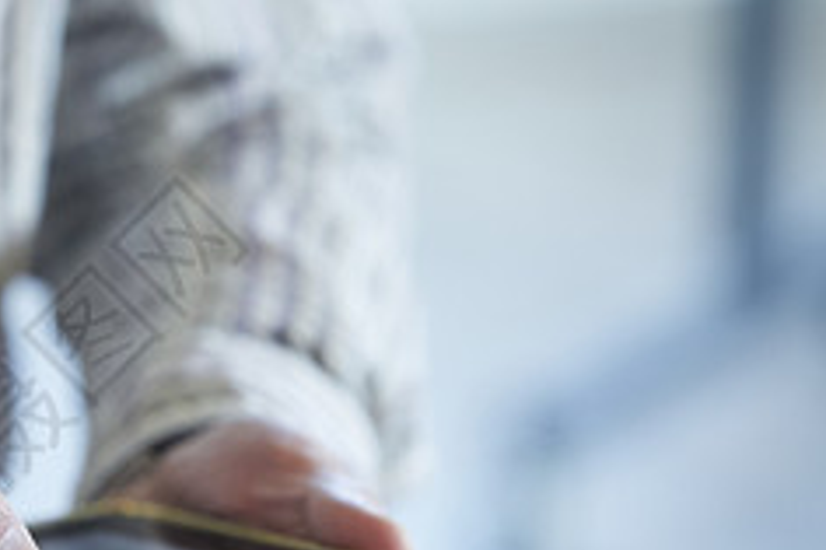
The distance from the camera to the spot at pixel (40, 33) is 100 cm.
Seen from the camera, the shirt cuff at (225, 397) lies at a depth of 85 cm.
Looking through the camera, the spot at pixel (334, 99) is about 102 cm away.
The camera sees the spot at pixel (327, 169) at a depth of 99 cm.
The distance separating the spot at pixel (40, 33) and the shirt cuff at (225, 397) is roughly 21 cm.
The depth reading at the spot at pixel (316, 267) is 95 cm.
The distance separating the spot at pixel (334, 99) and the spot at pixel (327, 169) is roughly 4 cm.
